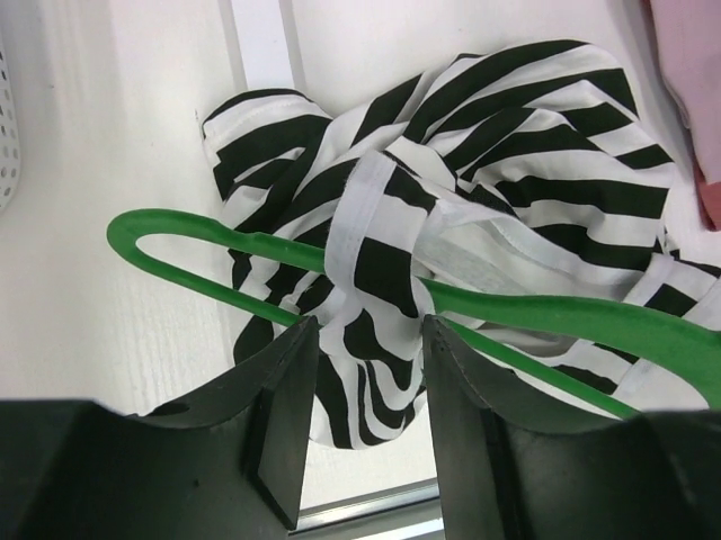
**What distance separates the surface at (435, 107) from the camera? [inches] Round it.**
10 inches from the camera.

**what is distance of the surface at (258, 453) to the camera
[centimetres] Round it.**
Depth: 8 centimetres.

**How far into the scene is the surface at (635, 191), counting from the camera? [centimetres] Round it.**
It's about 26 centimetres away.

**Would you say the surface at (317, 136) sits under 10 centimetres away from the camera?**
no

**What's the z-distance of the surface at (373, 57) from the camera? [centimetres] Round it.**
Looks like 30 centimetres.

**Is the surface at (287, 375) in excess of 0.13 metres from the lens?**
no

